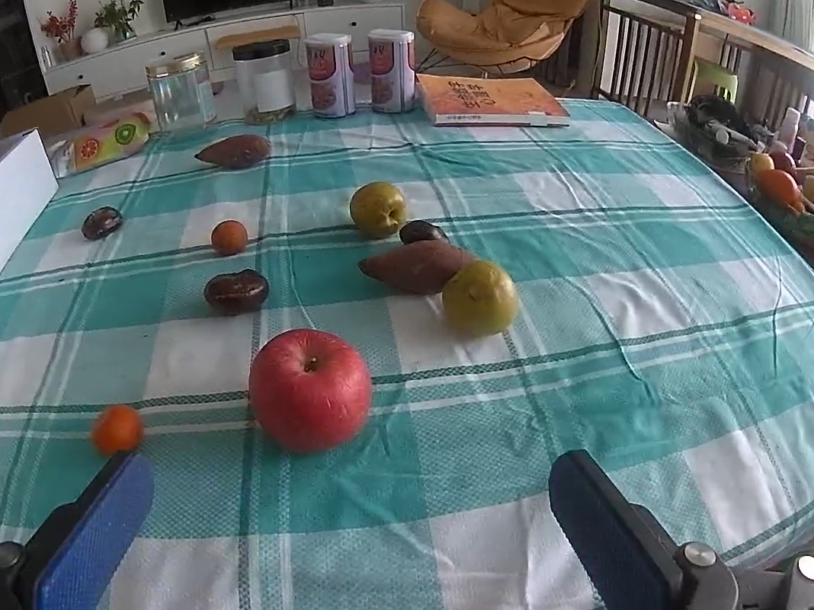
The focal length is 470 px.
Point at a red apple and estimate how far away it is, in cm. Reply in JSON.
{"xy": [309, 384], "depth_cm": 23.4}
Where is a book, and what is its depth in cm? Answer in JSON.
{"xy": [449, 98], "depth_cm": 60.6}
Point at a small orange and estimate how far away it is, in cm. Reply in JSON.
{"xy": [119, 428], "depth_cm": 25.4}
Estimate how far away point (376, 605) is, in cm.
19.8
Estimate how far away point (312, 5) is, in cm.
243.4
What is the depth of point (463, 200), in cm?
44.7
